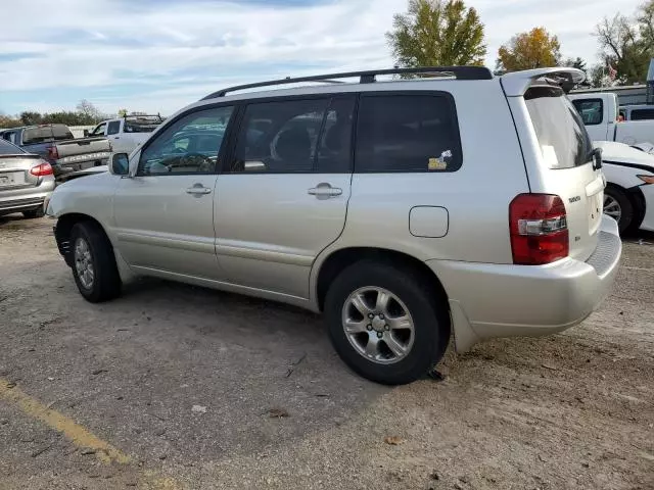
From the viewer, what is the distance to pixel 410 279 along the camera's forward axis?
320 centimetres

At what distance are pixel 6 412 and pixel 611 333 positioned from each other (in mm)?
4003

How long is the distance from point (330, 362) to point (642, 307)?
2660 mm

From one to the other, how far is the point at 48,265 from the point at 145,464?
15.4ft

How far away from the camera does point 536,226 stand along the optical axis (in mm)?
2830

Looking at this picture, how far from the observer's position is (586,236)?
10.6ft

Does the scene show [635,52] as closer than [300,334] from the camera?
No

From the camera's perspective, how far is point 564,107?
359 centimetres

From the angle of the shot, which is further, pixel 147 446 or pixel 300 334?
pixel 300 334

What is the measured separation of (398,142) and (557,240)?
1.03 meters

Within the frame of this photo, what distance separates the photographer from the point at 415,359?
3268mm

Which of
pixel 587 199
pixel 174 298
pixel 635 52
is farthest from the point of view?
pixel 635 52

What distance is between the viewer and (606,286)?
322 cm

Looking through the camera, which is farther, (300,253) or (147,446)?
(300,253)

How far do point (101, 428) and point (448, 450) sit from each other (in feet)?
6.02

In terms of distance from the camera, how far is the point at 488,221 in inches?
114

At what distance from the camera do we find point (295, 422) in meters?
3.10

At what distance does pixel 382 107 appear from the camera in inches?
134

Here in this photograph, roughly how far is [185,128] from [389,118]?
185 cm

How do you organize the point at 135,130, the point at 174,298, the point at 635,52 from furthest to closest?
the point at 635,52, the point at 135,130, the point at 174,298

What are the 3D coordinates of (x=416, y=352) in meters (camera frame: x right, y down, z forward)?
(0.51, 0.61, 3.25)

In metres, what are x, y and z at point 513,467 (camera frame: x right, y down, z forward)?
(0.87, 1.03, 2.65)

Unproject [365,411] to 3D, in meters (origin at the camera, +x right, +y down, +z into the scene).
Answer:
(0.21, 0.93, 3.18)
